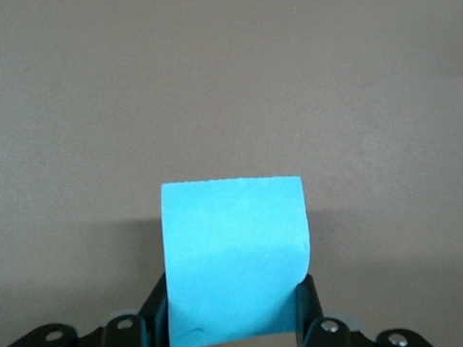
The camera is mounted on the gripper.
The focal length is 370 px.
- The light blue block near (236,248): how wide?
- Just about 5.3 cm.
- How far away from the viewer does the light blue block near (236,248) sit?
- Its depth is about 13.7 cm.
